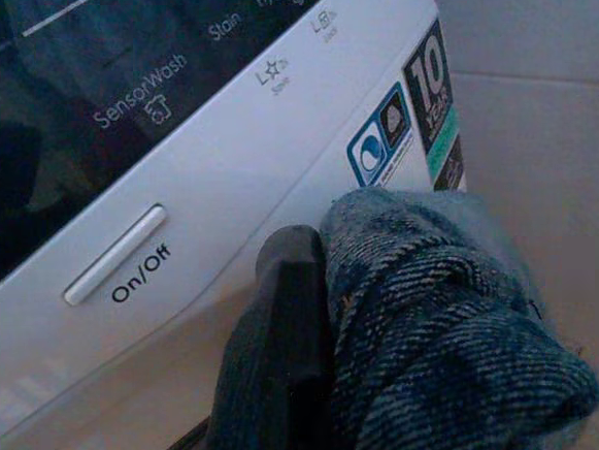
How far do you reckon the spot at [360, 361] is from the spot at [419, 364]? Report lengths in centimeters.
about 0.8 cm
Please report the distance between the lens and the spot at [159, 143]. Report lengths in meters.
about 0.093 m
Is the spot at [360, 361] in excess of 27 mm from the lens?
yes
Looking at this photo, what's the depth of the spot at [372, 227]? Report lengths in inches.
about 2.9 in
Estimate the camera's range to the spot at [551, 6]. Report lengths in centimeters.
about 26.1 cm
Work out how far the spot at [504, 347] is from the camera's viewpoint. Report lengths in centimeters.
about 5.6 cm
